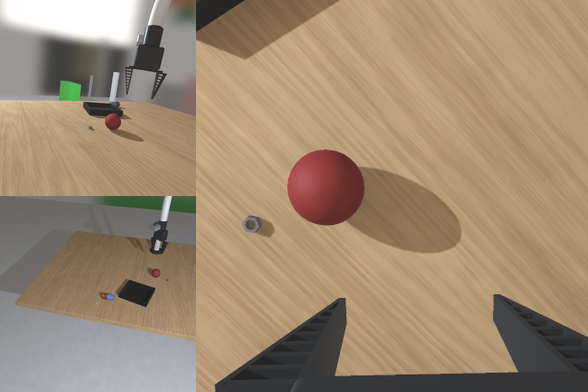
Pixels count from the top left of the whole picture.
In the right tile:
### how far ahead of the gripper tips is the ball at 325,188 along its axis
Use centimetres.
Roughly 8.1 centimetres.

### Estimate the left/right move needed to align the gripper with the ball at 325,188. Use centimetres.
Roughly 5.9 centimetres left.

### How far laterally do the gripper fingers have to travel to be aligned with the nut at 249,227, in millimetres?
Probably 136 millimetres left.

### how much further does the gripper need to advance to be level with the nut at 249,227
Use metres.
Still 0.137 metres.

